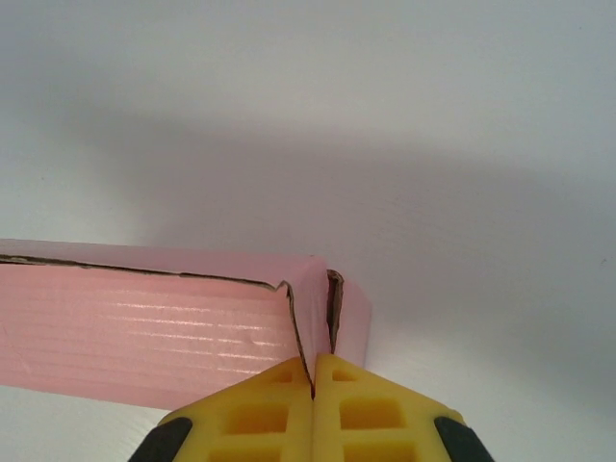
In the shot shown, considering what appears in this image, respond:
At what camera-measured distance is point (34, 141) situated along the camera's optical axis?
27.6 cm

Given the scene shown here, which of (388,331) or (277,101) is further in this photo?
(277,101)

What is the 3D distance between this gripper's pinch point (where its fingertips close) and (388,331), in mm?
101

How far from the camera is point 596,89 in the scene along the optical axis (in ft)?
0.630

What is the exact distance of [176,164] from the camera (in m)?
0.241

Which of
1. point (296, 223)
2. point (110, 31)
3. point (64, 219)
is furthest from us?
point (110, 31)

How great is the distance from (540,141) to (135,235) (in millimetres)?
237

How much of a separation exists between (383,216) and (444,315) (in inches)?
2.31

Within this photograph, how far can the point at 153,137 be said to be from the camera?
0.251 meters

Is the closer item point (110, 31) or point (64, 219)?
point (64, 219)

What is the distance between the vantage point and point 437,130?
0.207 metres

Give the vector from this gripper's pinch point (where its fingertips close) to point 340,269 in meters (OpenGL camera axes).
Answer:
(0.015, 0.015, -0.105)

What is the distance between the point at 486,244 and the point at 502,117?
0.071 m

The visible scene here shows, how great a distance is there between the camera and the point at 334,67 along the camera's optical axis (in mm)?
232

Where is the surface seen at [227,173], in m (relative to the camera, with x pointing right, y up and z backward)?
(-0.050, 0.035, -0.231)

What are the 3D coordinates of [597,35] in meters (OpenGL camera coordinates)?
(0.153, 0.104, -0.199)

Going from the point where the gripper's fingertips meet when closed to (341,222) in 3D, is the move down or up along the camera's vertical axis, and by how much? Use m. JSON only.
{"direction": "up", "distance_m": 0.040}

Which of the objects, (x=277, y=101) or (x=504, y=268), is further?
(x=277, y=101)

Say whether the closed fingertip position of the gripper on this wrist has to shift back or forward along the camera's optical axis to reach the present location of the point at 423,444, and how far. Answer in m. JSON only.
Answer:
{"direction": "back", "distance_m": 0.037}

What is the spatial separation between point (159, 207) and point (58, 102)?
0.134 metres

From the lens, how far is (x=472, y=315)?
179 millimetres

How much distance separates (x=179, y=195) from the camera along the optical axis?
9.24 inches

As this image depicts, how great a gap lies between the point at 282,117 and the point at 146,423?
0.190 m

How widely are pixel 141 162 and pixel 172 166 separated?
24mm

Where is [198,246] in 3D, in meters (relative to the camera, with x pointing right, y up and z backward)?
(-0.065, -0.009, -0.222)

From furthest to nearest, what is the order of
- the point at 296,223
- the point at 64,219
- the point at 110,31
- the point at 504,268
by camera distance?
the point at 110,31
the point at 64,219
the point at 296,223
the point at 504,268

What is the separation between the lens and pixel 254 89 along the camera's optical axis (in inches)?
9.53
